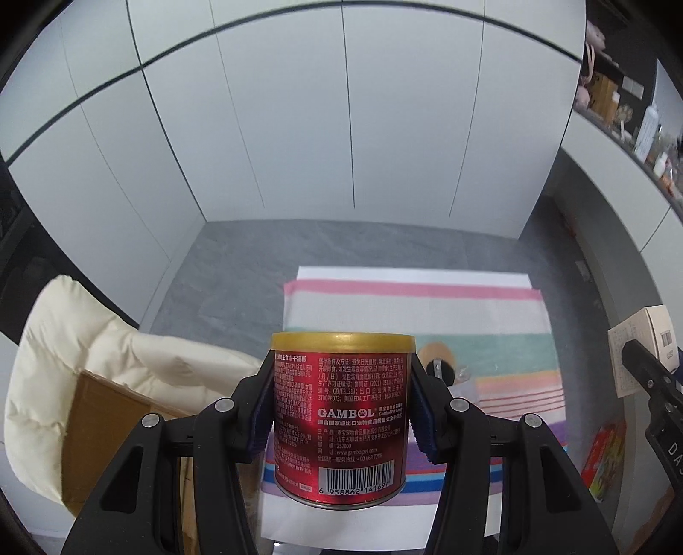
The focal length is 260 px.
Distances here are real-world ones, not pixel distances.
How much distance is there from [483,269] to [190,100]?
60.03 inches

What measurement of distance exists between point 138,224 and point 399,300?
112.8cm

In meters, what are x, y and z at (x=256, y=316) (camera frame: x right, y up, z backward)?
(-0.338, -0.109, -1.031)

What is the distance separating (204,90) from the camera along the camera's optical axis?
738 millimetres

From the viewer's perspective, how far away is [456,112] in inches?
29.03

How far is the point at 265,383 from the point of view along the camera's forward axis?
89mm

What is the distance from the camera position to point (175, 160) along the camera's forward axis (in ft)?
3.40

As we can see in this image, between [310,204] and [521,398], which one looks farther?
[310,204]

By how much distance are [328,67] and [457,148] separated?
58.3 centimetres

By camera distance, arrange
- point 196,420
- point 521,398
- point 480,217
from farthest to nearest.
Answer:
point 480,217 → point 521,398 → point 196,420

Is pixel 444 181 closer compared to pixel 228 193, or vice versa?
pixel 444 181

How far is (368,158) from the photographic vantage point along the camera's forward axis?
0.98 metres

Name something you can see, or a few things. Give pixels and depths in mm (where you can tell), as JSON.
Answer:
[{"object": "black puff", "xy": [440, 363], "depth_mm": 365}, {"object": "cardboard box", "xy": [103, 427]}, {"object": "red package", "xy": [602, 461]}, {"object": "striped cloth", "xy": [427, 308], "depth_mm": 492}, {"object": "carton", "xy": [655, 328]}, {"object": "cream padded coat", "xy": [107, 354]}]

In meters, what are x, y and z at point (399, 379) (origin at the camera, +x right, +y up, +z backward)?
(0.021, -0.031, -0.086)

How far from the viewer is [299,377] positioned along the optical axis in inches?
3.21

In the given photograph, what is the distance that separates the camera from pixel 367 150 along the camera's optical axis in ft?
3.13

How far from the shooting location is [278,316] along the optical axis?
40.27 inches

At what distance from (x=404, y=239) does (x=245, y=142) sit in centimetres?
85.9
